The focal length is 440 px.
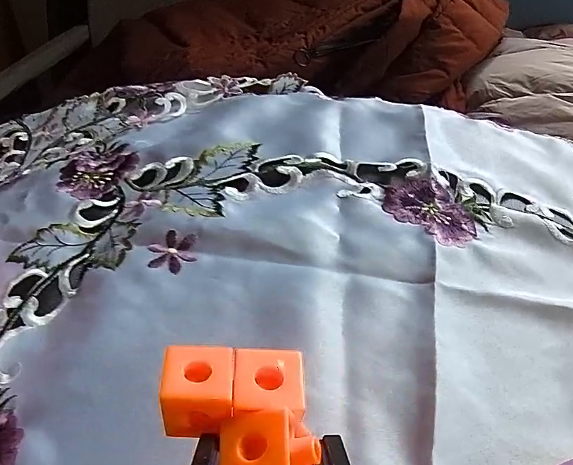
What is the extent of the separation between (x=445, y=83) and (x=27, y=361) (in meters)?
0.533

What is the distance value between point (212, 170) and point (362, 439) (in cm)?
19.5

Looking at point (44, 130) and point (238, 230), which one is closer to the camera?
point (238, 230)

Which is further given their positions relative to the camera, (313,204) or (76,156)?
(76,156)

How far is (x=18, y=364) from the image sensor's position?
0.180 m

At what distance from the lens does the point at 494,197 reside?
26.5 centimetres

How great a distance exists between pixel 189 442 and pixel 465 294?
147mm

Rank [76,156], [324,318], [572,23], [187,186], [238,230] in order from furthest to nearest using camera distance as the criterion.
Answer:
[572,23] → [76,156] → [187,186] → [238,230] → [324,318]

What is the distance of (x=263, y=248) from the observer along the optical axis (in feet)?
0.735

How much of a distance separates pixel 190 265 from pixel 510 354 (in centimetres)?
16.2

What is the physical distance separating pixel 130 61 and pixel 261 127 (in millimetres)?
406

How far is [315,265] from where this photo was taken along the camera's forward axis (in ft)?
0.711

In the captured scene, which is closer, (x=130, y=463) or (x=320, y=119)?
(x=130, y=463)

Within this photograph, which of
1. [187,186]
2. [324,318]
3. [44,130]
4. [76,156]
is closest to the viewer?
[324,318]

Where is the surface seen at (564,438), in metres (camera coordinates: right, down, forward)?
(0.123, 0.081, 0.145)

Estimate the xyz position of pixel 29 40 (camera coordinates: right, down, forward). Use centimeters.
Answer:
(-84.4, -71.5, 120.6)

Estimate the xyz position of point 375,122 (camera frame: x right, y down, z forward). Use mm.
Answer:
(69, -88, 331)

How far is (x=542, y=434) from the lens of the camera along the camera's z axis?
5.77 inches

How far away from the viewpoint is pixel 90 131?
345mm

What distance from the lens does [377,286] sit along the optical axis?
0.676 feet

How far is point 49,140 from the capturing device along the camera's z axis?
341 mm

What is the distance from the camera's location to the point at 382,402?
0.160 metres

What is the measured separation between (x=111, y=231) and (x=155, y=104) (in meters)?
0.158
